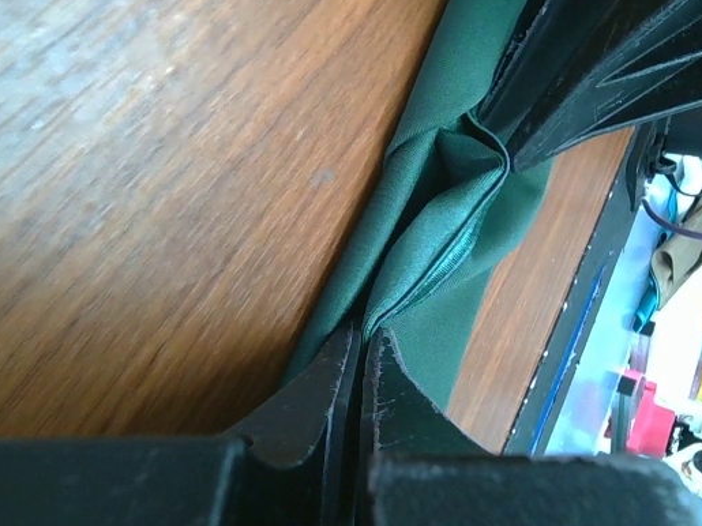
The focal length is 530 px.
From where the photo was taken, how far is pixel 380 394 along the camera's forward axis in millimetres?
94

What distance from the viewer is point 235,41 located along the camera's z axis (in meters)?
0.10

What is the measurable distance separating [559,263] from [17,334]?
328 mm

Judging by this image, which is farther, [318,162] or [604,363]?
[604,363]

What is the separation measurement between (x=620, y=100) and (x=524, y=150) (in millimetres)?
37

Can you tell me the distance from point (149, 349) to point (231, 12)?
2.55 inches

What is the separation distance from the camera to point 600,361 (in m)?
0.60

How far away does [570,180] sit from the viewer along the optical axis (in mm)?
320

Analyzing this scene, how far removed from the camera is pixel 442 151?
0.503 feet

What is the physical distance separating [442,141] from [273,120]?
0.06 metres

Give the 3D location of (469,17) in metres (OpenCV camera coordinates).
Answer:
(0.034, -0.070, 0.146)

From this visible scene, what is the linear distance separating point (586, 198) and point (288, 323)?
30.3cm

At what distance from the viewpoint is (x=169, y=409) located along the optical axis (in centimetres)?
11.2

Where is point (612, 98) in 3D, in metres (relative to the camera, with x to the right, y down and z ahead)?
(0.084, -0.053, 0.162)

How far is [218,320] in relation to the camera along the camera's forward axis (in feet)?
0.38

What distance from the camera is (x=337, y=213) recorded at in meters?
0.14

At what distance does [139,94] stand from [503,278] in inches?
8.20

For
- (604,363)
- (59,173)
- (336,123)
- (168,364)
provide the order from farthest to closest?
(604,363) → (336,123) → (168,364) → (59,173)

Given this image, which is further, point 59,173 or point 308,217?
point 308,217

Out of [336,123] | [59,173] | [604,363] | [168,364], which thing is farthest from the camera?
[604,363]

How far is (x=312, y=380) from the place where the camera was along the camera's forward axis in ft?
0.33

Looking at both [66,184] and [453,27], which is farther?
[453,27]

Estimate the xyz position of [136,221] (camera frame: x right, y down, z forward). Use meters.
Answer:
(-0.037, -0.007, 0.095)
